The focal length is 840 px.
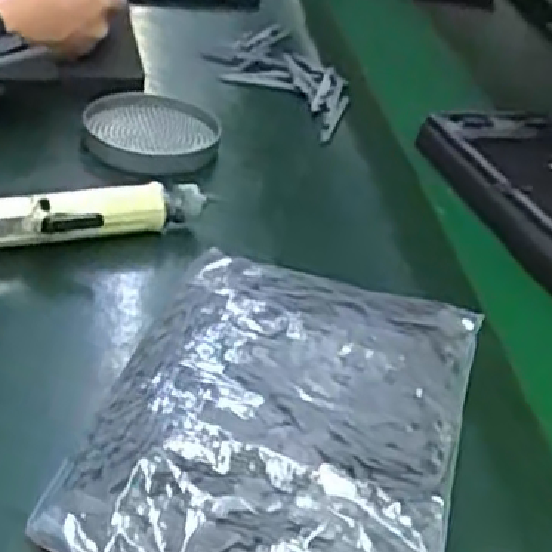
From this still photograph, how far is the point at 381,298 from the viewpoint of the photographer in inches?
21.47

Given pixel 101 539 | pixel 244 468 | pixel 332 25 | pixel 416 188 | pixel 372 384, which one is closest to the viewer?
pixel 101 539

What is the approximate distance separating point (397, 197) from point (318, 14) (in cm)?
54.8

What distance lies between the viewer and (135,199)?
0.58 metres

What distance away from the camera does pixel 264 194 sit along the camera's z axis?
706 millimetres

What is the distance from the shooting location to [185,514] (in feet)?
1.21

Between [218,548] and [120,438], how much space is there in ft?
0.24

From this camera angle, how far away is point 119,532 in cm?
35.8

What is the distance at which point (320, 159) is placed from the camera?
2.481 ft

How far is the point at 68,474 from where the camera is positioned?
1.295ft

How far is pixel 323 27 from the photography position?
1176 mm

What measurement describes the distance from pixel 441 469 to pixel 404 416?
0.109 ft

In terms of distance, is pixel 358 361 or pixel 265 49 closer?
pixel 358 361

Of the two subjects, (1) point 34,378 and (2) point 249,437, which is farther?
(1) point 34,378

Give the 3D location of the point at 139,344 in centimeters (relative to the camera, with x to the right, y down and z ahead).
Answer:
(-8.2, 4.1, 49.7)

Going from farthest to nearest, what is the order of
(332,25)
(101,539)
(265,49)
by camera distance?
(332,25) > (265,49) > (101,539)

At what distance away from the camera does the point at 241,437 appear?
16.31 inches

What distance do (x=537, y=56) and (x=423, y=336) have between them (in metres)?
0.72

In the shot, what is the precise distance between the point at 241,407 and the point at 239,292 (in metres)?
0.11

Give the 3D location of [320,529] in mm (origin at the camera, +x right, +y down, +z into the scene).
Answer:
(20, 118, 387)

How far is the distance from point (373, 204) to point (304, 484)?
1.152 feet

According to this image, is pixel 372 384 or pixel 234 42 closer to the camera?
pixel 372 384

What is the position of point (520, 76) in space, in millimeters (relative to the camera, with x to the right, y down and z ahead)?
(294, -242, 1141)
